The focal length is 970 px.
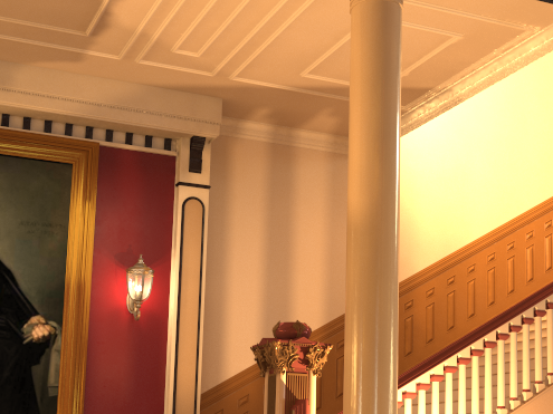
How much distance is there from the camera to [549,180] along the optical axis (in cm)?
1374

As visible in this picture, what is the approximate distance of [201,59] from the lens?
10.2m

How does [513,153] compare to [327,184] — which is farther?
[513,153]

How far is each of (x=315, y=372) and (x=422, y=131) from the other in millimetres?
6371

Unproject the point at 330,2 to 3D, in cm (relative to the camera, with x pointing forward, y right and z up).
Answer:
(898, 46, 181)

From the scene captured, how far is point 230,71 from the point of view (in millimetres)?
10502

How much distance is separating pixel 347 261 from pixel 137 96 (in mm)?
5086

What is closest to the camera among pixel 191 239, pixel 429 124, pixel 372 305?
pixel 372 305

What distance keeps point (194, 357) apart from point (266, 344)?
11.7ft

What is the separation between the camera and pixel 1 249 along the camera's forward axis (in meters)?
10.2

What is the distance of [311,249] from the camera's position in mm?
11980

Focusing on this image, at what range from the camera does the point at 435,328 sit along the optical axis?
40.8ft

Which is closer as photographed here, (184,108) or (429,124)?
(184,108)

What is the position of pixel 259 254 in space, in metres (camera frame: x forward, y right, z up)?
(11.68, -0.19, -0.58)

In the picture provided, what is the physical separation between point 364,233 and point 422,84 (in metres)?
4.76

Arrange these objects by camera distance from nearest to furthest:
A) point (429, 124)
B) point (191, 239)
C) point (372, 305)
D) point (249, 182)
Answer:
1. point (372, 305)
2. point (191, 239)
3. point (249, 182)
4. point (429, 124)

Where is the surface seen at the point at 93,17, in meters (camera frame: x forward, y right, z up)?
(9.30, -1.74, 1.76)

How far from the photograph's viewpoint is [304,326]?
24.2 feet

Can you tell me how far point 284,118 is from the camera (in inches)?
467

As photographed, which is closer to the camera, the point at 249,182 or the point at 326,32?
the point at 326,32

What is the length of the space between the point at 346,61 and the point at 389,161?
154 inches

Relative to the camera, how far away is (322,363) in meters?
7.33

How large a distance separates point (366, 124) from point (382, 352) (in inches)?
59.9
